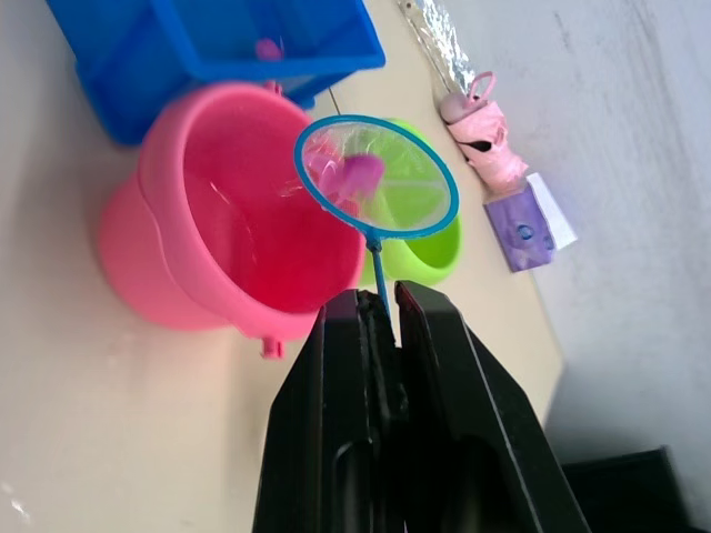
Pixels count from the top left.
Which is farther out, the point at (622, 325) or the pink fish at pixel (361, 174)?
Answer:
point at (622, 325)
